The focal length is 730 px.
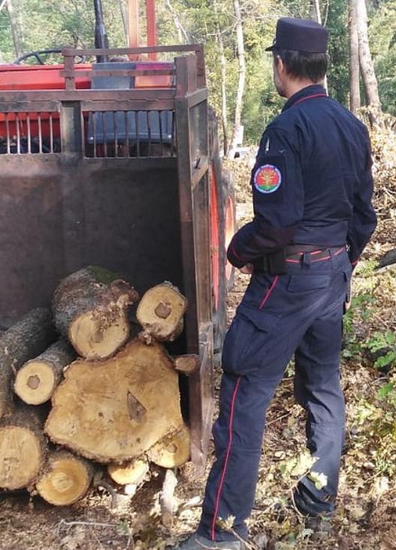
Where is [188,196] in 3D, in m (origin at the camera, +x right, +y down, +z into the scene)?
(-0.04, -0.36, 3.33)

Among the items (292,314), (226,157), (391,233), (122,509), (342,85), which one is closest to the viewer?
(292,314)

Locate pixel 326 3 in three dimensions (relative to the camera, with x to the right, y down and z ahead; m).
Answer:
(4.93, -10.41, 28.03)

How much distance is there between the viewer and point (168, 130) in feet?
13.2

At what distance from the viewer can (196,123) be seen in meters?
3.89

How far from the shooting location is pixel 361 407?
12.8 feet

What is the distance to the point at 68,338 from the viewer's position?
342cm

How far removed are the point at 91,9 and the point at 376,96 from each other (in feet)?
130

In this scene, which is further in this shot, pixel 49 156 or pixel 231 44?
pixel 231 44

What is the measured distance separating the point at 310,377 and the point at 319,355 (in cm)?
12

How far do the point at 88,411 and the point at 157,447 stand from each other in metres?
0.41

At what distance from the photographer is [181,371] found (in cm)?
352

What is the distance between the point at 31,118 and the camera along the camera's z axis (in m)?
4.29

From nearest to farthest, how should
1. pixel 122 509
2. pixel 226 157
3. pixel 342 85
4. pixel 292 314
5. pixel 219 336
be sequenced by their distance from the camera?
pixel 292 314
pixel 122 509
pixel 219 336
pixel 226 157
pixel 342 85

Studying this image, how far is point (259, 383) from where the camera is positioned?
2.95 m

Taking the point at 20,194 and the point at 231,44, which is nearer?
the point at 20,194

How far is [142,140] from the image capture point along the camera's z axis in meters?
4.01

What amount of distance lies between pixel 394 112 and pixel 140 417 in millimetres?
23446

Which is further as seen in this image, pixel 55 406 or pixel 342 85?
pixel 342 85

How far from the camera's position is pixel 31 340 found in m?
3.65

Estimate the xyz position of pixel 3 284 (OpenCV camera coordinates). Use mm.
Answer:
(-1043, 48, 3920)

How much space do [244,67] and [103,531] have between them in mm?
26308

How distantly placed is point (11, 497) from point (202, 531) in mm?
1125
